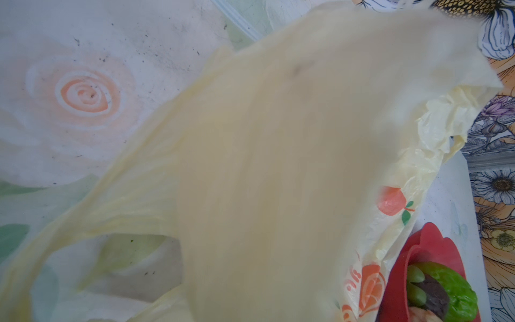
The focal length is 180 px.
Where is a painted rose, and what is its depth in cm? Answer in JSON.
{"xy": [72, 109], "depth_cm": 12.4}
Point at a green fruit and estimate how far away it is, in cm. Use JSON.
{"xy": [462, 312], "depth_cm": 23.5}
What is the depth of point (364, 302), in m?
0.156
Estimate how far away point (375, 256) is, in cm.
17.7
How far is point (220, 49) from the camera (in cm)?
19.6
